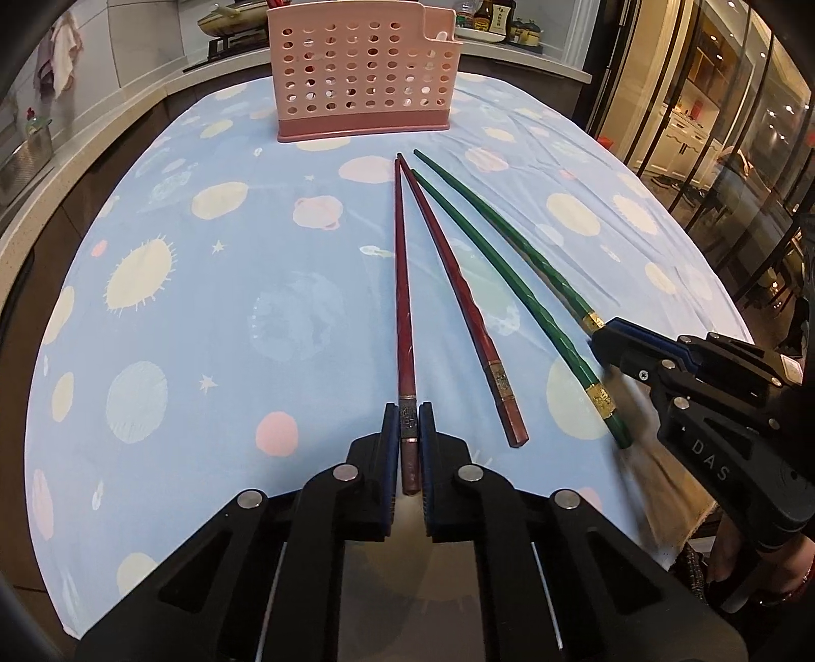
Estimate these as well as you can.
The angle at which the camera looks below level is 58 deg.
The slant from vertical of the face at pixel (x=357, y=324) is 90 deg.
